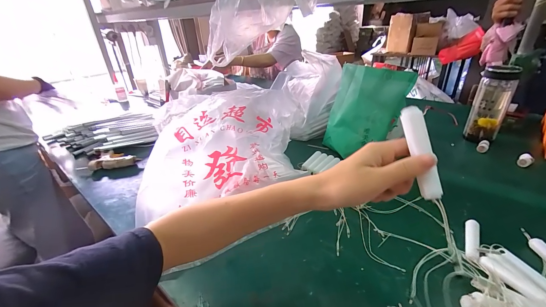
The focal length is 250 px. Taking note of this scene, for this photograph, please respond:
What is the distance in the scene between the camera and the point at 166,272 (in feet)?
1.316

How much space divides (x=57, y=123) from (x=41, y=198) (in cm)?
33.3

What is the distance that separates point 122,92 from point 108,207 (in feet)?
3.551

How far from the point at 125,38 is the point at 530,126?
2.905 m

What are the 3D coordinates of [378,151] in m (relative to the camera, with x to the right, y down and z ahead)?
(0.105, -0.002, 0.250)

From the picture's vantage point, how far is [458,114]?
0.834 m

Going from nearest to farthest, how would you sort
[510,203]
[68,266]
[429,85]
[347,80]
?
[68,266]
[510,203]
[347,80]
[429,85]

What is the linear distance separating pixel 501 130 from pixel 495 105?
0.436 feet

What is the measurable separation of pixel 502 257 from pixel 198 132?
562mm

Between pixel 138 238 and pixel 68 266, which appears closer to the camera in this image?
pixel 68 266

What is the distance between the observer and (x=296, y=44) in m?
1.545

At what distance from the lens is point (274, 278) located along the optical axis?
401 mm

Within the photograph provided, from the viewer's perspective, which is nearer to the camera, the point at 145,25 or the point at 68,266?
the point at 68,266

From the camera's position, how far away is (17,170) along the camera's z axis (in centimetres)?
76.8

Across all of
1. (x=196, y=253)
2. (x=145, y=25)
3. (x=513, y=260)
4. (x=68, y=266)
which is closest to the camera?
(x=68, y=266)

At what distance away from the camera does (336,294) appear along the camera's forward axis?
36.7cm

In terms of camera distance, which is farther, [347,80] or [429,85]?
[429,85]

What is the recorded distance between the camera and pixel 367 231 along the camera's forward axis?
18.55 inches

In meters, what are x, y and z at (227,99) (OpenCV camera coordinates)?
(-0.104, -0.123, 0.570)

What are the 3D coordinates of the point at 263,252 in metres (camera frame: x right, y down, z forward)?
(-0.016, 0.175, 0.441)

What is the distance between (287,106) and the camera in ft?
1.958

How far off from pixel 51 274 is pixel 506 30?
110.4 centimetres

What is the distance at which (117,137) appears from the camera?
84.8cm
